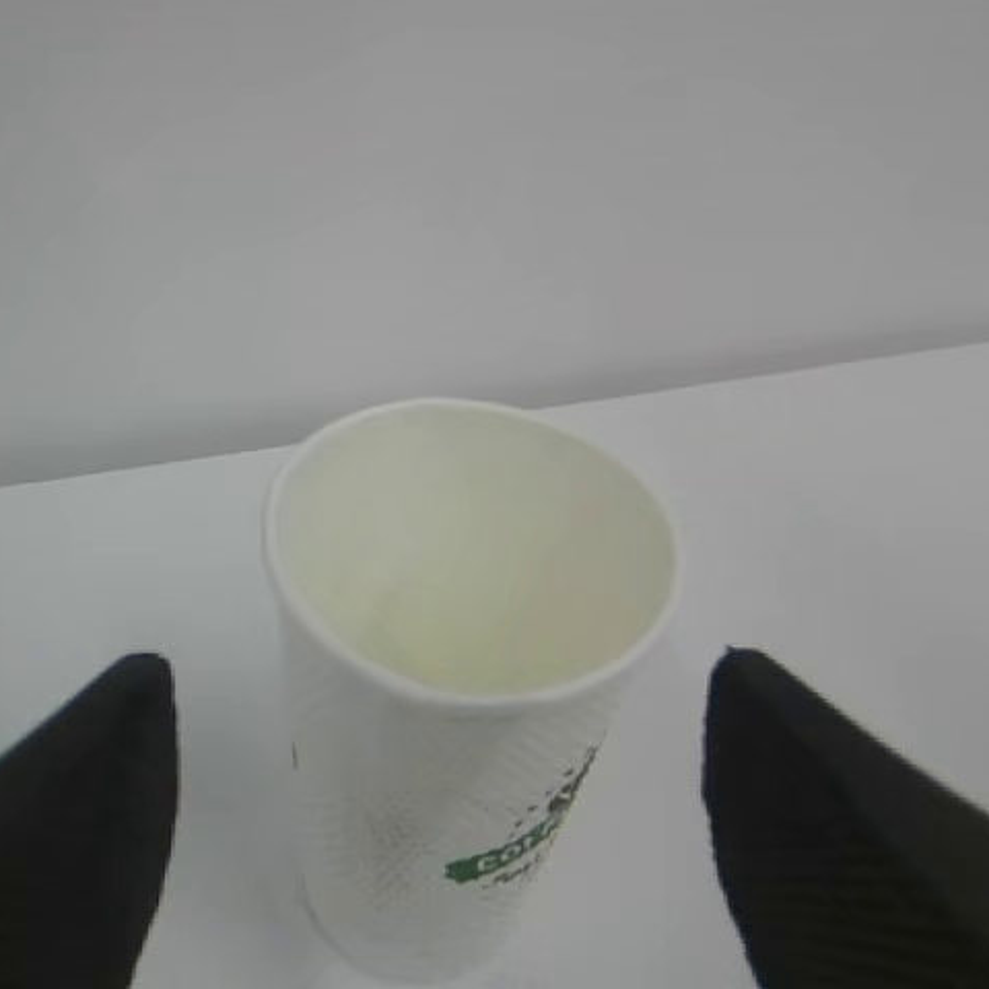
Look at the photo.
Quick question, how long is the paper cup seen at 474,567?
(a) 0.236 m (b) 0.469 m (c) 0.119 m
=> (c) 0.119 m
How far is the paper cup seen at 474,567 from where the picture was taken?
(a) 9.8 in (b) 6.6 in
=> (a) 9.8 in
